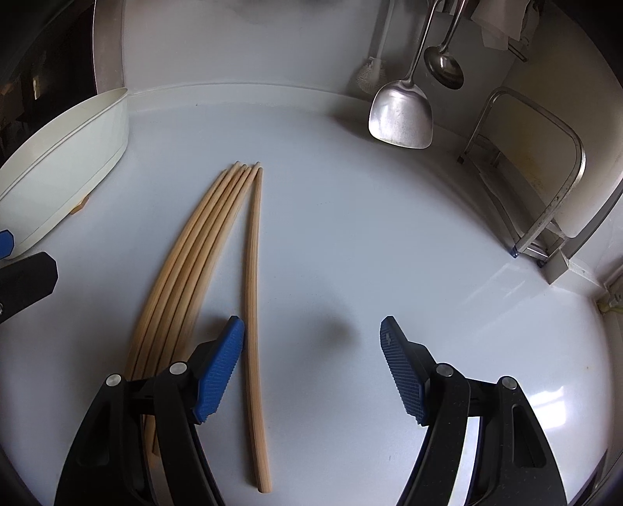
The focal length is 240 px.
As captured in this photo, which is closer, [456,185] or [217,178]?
[217,178]

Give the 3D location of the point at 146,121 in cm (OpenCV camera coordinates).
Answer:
(-27.7, -23.8, 27.0)

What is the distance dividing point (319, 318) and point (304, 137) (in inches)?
9.09

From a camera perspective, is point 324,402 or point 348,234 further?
point 348,234

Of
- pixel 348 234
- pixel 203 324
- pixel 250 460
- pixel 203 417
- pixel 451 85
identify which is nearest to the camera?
pixel 203 417

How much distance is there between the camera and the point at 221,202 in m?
0.171

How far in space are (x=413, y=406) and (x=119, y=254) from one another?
19.8cm

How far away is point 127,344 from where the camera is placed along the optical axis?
0.101m

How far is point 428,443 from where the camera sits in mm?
43

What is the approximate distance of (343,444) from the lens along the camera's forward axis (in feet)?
0.306

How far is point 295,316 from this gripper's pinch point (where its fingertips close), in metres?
0.013

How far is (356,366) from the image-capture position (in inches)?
4.71

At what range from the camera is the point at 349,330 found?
0.433 feet

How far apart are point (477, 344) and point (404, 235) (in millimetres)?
106

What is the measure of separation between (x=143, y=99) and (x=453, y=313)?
580 millimetres

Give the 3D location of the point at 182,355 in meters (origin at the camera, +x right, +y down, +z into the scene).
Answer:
(-0.068, 0.047, 0.104)

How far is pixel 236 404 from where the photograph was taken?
0.098m

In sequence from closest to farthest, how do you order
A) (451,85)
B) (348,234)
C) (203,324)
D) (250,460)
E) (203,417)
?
(203,417), (250,460), (203,324), (348,234), (451,85)

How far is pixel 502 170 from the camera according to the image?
0.293 meters

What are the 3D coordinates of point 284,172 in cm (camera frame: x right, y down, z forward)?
(-2.7, -8.7, 21.3)

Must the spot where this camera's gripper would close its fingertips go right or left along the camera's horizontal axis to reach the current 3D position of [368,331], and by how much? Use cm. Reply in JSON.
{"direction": "right", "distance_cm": 3.1}

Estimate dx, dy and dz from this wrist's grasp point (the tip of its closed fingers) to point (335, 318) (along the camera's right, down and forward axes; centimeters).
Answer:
(1.2, -0.5, 0.6)

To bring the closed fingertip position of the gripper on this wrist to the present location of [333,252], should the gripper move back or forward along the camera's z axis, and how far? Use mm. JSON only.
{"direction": "forward", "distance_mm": 34}

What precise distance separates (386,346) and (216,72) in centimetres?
44.8

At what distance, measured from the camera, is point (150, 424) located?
0.256 ft

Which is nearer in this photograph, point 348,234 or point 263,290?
point 263,290

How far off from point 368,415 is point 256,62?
17.66 inches
